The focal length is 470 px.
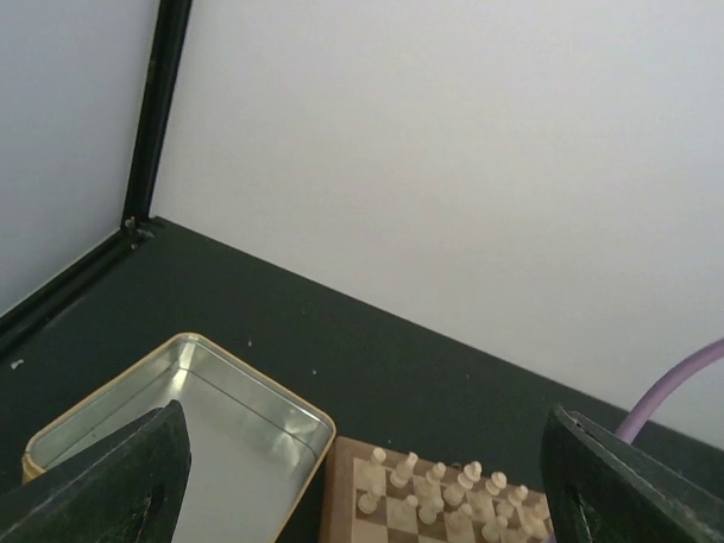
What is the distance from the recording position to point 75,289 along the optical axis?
53.8 centimetres

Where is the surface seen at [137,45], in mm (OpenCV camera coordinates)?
(-270, -271, 558)

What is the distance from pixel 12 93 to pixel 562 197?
2.099 ft

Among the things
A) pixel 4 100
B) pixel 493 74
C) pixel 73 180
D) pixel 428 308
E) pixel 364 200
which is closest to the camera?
pixel 4 100

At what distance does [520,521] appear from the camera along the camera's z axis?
473mm

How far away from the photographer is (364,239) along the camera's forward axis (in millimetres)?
717

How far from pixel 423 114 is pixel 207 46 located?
0.973 ft

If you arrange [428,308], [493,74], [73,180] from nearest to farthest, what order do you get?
[73,180]
[493,74]
[428,308]

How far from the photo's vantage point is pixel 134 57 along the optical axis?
563 mm

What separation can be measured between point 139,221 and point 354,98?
380mm

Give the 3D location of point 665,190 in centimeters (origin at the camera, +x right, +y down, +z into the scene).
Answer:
(41.8, -11.2, 63.5)

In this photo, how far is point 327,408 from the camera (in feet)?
1.739

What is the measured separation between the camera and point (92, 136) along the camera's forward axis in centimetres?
54.2

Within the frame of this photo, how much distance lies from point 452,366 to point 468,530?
0.278 m

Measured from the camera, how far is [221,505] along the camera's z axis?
39.2cm

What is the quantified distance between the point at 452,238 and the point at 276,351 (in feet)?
1.017

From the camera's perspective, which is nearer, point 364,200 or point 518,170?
point 518,170

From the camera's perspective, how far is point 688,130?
594 millimetres

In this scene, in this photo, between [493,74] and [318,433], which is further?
[493,74]

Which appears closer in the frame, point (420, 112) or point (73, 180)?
point (73, 180)

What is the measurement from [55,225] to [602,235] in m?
0.723

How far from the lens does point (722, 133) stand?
593 millimetres

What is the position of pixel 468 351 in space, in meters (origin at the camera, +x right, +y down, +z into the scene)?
(0.172, 0.128, 0.749)
